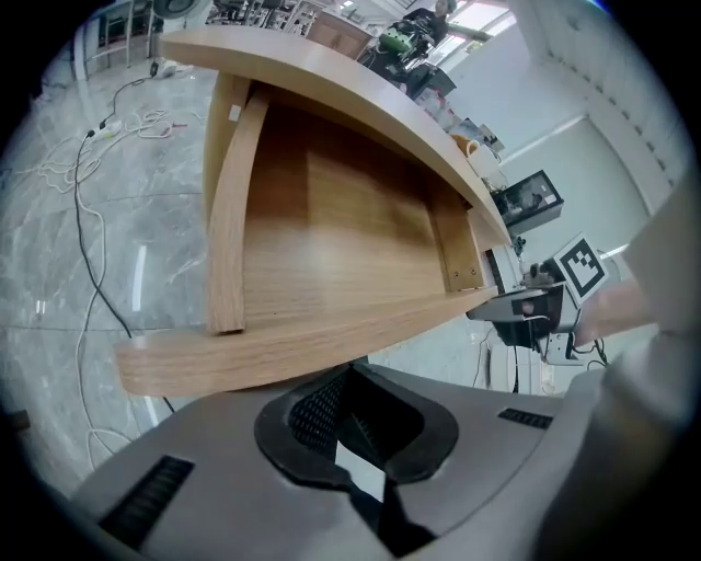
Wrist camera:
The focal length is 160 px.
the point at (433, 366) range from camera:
726 millimeters
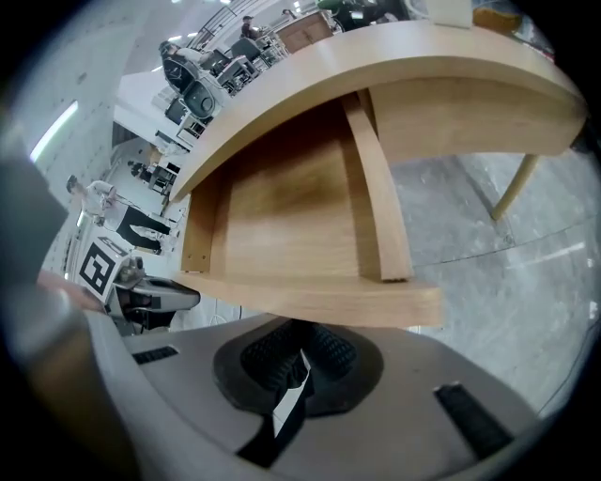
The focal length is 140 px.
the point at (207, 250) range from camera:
289 millimeters
